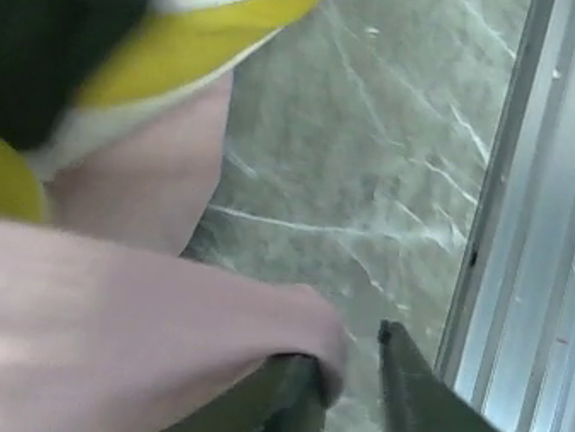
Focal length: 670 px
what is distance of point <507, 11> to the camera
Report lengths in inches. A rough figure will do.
12
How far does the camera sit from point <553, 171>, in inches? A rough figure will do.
12
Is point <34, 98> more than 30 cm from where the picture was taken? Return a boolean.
false
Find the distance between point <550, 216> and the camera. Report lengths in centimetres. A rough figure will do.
31
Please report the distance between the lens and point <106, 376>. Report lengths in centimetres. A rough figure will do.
16
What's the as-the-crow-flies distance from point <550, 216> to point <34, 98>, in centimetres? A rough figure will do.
24
